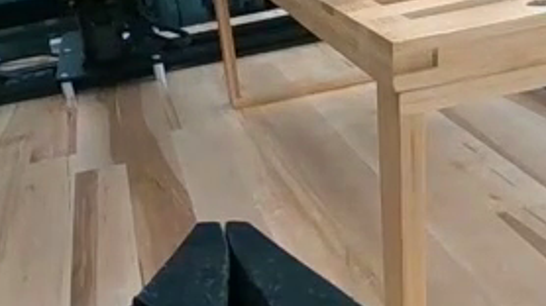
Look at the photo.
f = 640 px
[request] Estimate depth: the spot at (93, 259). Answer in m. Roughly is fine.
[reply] 0.41
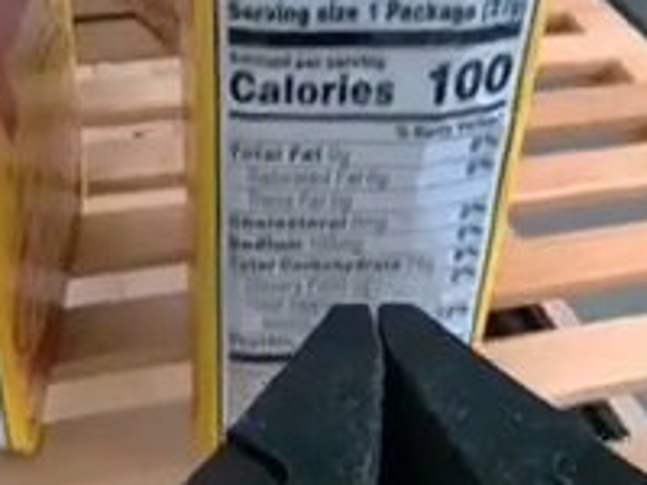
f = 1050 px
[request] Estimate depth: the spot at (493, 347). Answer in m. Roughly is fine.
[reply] 0.21
